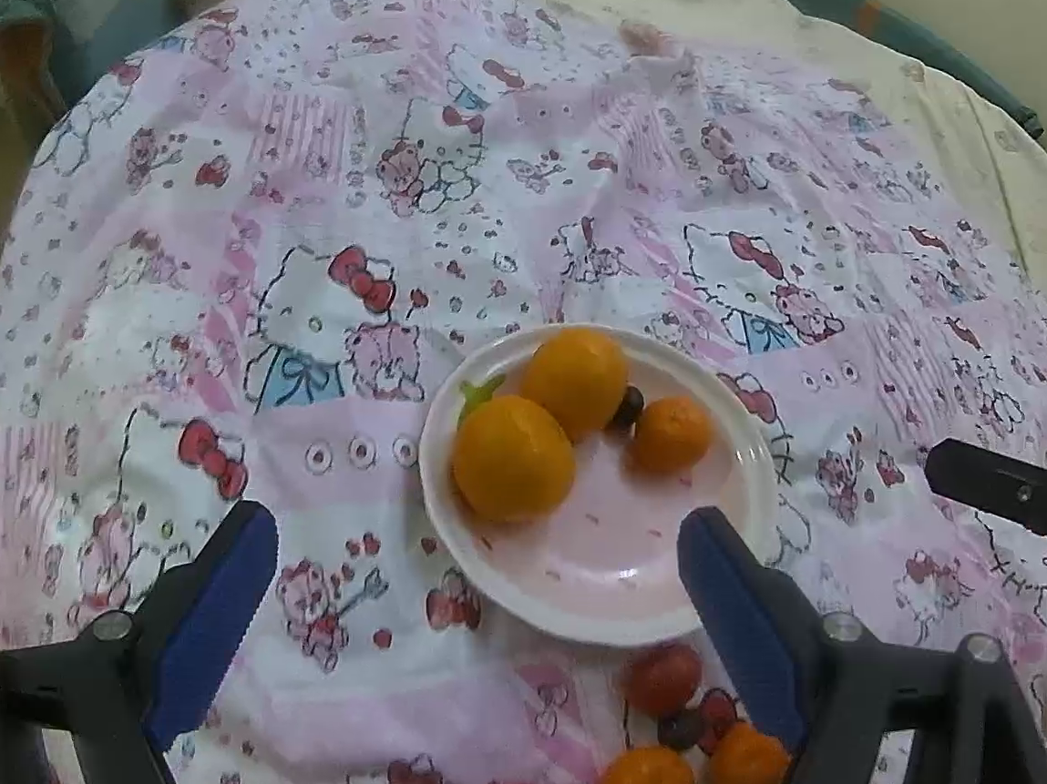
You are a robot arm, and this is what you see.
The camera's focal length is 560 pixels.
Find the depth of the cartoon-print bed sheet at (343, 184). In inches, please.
From the lens, the cartoon-print bed sheet at (343, 184) is about 16.9 inches away.

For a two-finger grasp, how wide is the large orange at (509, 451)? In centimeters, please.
To fit around the large orange at (509, 451), the fingers should spread 5.7 centimeters.

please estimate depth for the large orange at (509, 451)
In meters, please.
Looking through the camera, the large orange at (509, 451) is about 0.253 meters away.

